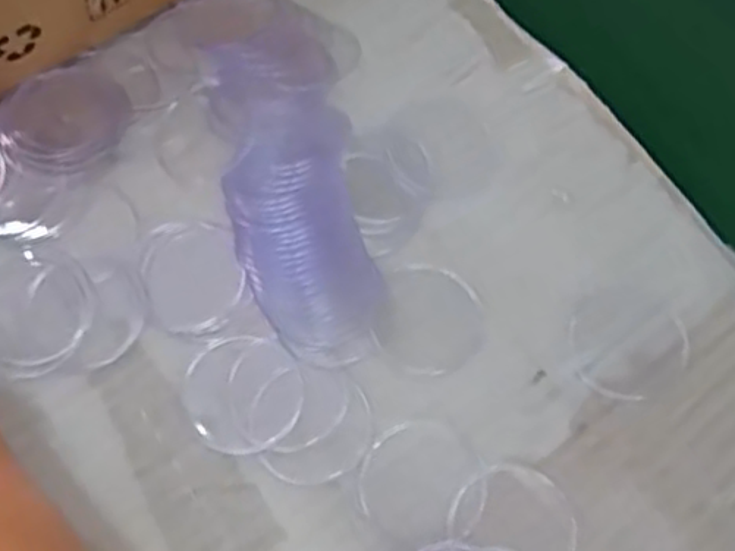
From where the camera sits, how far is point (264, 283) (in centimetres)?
31.5

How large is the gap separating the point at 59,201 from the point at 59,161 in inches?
0.62

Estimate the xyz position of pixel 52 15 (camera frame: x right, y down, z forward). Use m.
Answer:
(-0.116, -0.096, 0.309)

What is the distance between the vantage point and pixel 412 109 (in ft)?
1.140

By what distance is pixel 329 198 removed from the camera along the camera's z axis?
31.8cm

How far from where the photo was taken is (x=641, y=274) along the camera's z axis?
1.090 feet

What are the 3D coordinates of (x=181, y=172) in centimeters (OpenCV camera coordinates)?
(-7.4, -4.1, 33.3)

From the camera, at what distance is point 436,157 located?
344 mm

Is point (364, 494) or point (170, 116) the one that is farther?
point (170, 116)

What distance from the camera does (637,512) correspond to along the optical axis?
0.304 metres

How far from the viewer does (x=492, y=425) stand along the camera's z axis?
0.311 meters

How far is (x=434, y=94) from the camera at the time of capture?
352mm

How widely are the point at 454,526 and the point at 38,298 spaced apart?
173 millimetres

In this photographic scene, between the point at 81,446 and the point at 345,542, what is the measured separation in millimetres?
99

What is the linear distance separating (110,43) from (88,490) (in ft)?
0.598

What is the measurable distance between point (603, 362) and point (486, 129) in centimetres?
10.5

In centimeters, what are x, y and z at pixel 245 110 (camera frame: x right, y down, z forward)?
(-4.8, -6.5, 33.6)

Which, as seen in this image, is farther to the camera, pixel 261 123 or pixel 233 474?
pixel 261 123

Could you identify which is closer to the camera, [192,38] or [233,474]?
[233,474]

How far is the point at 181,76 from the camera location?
0.344m

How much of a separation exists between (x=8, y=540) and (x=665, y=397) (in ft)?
0.758
